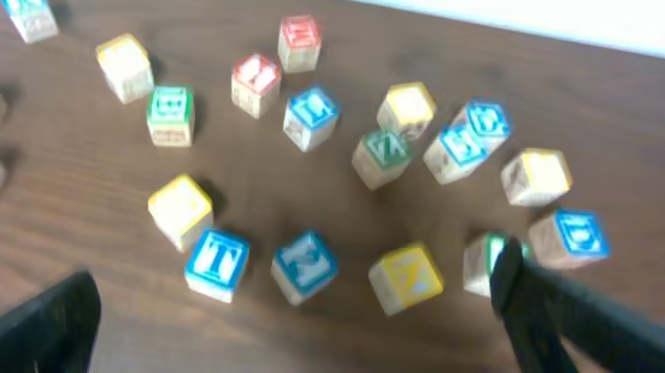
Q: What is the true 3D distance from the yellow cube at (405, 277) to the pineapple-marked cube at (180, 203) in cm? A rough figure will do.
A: 15 cm
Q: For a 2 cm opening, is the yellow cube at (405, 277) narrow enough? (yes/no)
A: No
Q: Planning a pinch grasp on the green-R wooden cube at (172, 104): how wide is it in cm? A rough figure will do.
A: 3 cm
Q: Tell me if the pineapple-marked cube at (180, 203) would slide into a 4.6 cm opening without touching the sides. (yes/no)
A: Yes
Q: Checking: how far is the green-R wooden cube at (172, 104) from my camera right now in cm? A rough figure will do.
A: 29 cm
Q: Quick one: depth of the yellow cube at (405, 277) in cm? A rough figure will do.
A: 24 cm
